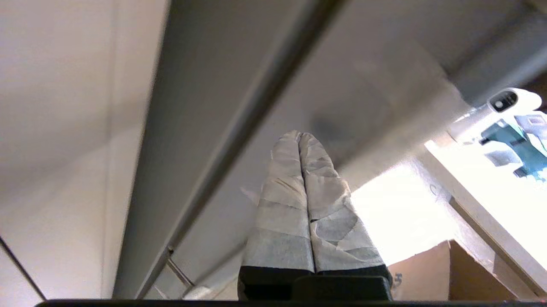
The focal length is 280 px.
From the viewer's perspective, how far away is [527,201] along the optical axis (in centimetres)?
76.6
